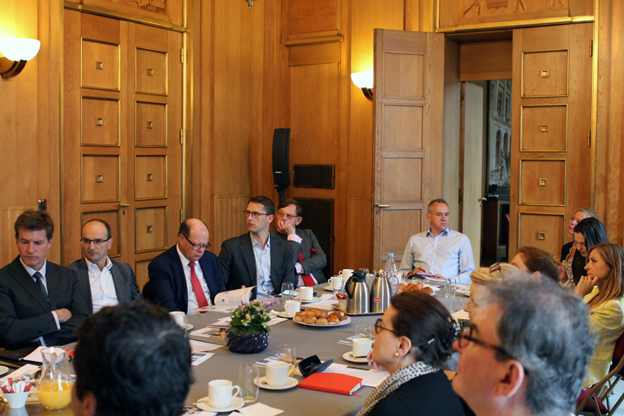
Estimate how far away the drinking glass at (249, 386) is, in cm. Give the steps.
Opposite edges: (248, 364), (248, 402)
Real span ≈ 13.2 cm
Span in the image = 402 − 364 = 38 px
Focal length ≈ 600 px
Distance = focal length × real span ÷ span in the image = 600 × 13.2 ÷ 38 = 208.4 cm
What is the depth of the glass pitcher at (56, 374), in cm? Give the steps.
Opposite edges: (58, 347), (52, 410)
Real span ≈ 20.4 cm
Span in the image = √((58 − 52)² + (410 − 347)²) = 63 px
Distance = focal length × real span ÷ span in the image = 600 × 20.4 ÷ 63 = 194.3 cm
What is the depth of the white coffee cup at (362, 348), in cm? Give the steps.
Opposite edges: (352, 342), (373, 342)
Real span ≈ 8.9 cm
Span in the image = 373 − 352 = 21 px
Distance = focal length × real span ÷ span in the image = 600 × 8.9 ÷ 21 = 254.3 cm
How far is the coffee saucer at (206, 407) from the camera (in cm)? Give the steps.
Opposite edges: (194, 404), (244, 403)
Real span ≈ 16.9 cm
Span in the image = √((244 − 194)² + (404 − 403)²) = 50 px
Distance = focal length × real span ÷ span in the image = 600 × 16.9 ÷ 50 = 202.8 cm
